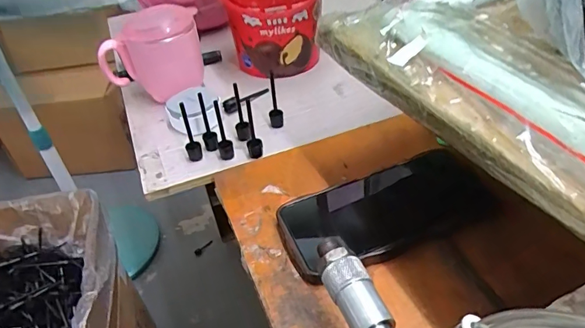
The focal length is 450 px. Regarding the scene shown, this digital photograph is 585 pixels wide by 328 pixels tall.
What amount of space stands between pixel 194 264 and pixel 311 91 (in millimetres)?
864

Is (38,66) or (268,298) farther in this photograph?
(38,66)

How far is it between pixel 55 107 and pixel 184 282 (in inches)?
31.04

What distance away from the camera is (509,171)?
0.202 m

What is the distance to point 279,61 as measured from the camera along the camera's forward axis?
0.536 m

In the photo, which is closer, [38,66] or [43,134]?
[43,134]

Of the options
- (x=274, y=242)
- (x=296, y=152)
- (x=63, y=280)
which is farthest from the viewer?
(x=63, y=280)

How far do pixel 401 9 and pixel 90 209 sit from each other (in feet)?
2.302

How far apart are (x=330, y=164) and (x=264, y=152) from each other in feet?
0.248

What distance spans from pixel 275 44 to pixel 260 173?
0.579 feet

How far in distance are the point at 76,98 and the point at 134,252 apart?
55.9cm

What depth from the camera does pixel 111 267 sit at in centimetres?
70.6

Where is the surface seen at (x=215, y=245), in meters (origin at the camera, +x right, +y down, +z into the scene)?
(-0.220, 0.233, 1.276)

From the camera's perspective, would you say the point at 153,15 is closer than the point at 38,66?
Yes

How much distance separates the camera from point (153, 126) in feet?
1.664

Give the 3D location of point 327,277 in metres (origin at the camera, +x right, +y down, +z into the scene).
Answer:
(0.019, 0.061, 0.241)

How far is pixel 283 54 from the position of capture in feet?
1.723

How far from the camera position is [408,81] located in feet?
0.873

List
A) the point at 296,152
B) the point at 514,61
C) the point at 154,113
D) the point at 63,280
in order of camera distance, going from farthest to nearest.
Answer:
the point at 63,280
the point at 154,113
the point at 296,152
the point at 514,61

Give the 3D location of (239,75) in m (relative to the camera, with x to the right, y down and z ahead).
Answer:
(-0.066, -0.111, 0.560)

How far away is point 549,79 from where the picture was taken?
0.234m

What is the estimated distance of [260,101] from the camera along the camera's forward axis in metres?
0.523

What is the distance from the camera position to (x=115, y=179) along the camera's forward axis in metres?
1.611
